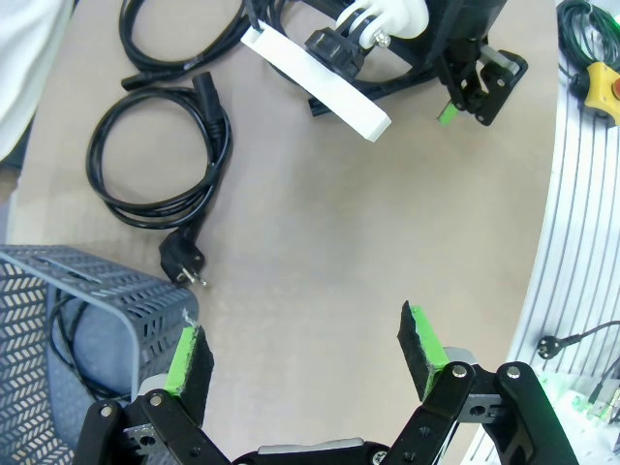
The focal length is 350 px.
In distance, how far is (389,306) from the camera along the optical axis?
30.6 centimetres

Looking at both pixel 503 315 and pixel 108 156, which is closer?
pixel 503 315

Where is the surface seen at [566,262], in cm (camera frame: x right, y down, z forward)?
(37.8, 3.6, 42.4)

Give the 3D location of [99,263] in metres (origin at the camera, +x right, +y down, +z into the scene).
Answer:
(-0.207, 0.026, 0.300)

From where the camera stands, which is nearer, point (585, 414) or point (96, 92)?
point (96, 92)

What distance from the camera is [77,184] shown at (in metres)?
0.328

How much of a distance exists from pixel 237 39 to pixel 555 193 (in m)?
0.461

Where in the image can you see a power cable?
(160,145)

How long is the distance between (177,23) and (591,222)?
620mm

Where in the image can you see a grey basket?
(68, 301)

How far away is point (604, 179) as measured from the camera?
0.413 m

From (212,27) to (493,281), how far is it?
37.5 centimetres

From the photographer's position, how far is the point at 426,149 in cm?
29.8

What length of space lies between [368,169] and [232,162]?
0.123 m

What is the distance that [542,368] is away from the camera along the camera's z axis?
42.3 cm

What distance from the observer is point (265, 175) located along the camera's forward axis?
1.018 feet

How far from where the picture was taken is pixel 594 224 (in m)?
0.418

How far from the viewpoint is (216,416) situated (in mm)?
325

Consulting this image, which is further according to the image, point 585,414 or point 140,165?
point 585,414
